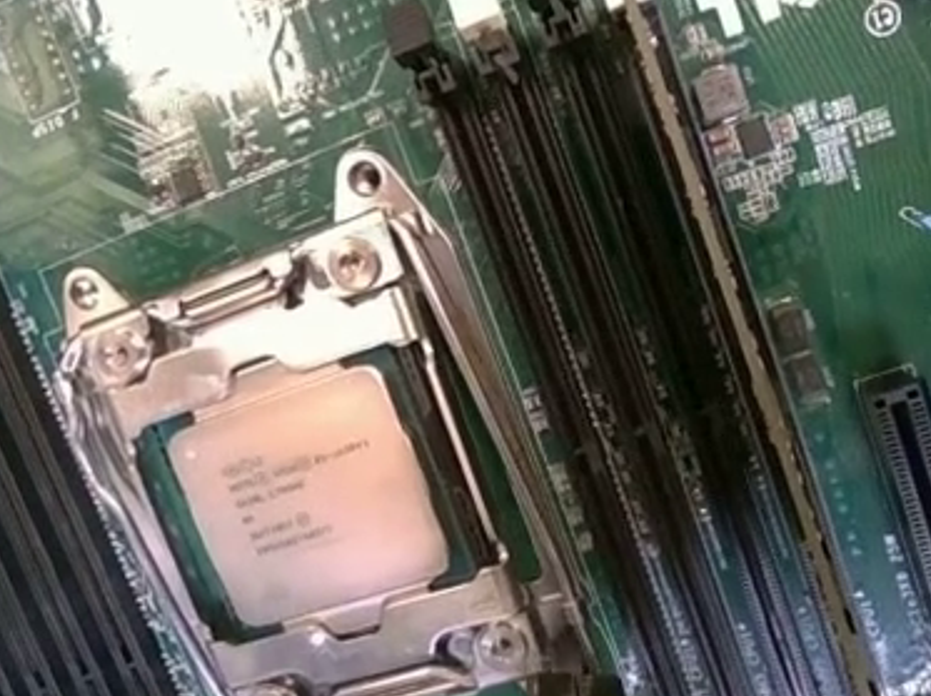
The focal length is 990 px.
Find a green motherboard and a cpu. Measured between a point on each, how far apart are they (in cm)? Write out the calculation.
Green motherboard: pixel (180, 38), depth ≈ 16.3 cm
Cpu: pixel (303, 505), depth ≈ 16.8 cm
Offset in the image plane ≈ 8.1 cm
Depth offset = 16.8 - 16.3 = 0.5 cm
Straight-line distance = √(offset in the image plane² + depth offset²) = √(8.1² + 0.5²) = 8.1 cm
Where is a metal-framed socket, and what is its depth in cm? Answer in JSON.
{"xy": [141, 377], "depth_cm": 17.1}
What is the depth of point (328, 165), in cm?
16.3
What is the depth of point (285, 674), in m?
0.180
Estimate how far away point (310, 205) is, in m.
0.165
